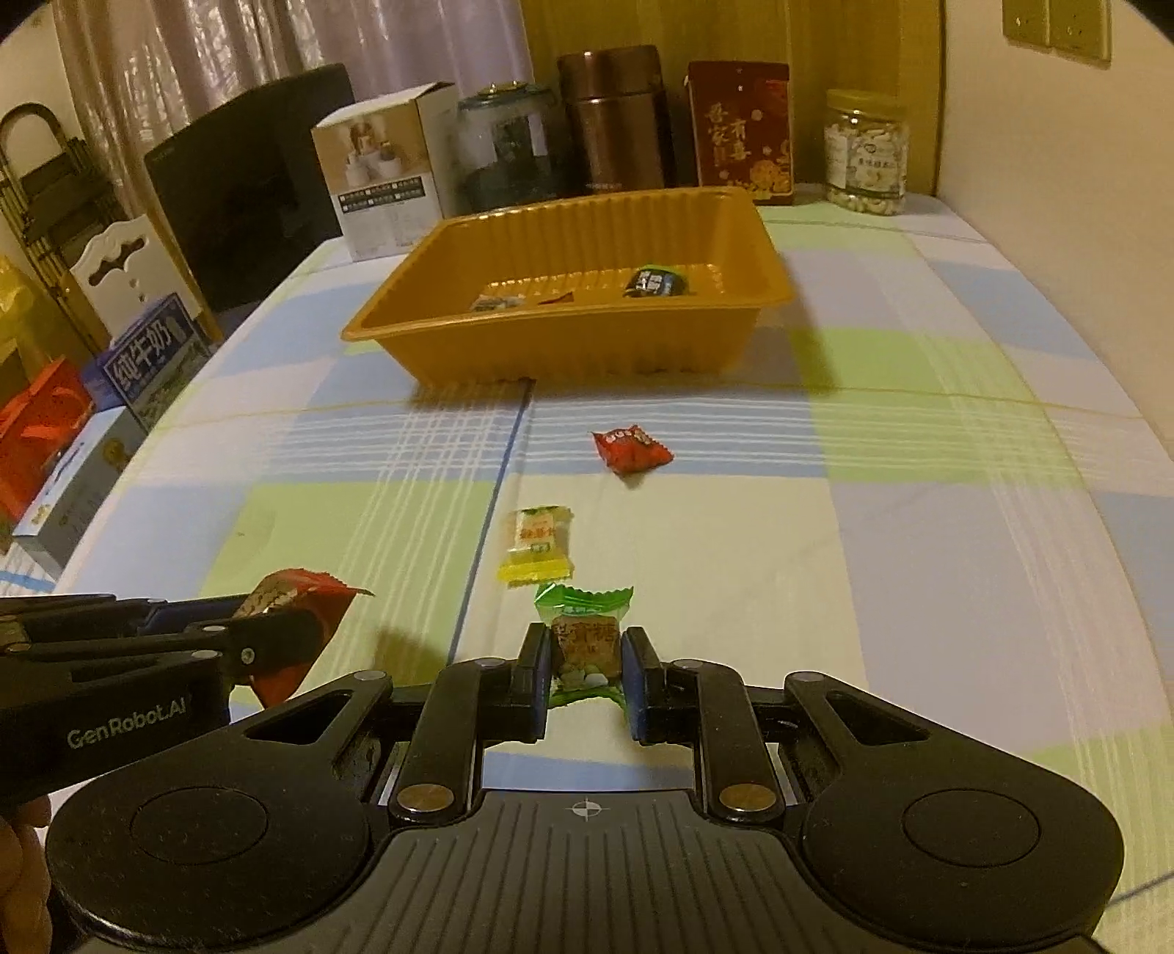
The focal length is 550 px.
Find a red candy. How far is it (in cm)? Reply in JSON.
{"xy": [625, 448], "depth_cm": 27.8}
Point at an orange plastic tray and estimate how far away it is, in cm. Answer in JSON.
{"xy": [585, 246], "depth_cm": 43.2}
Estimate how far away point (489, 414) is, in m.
0.336
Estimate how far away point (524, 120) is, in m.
0.460
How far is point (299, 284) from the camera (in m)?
0.565
